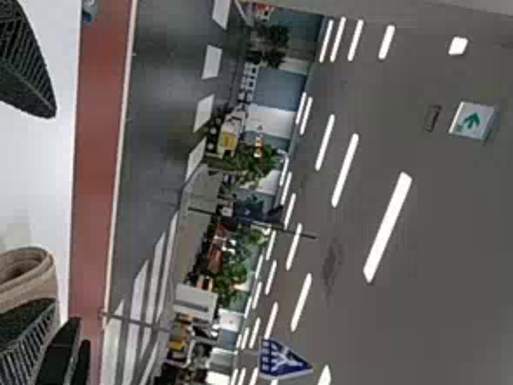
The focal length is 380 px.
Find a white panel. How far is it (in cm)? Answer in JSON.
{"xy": [461, 128], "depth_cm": 267.2}
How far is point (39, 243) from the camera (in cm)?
50.0
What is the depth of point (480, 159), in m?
2.733
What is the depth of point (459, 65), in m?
3.338
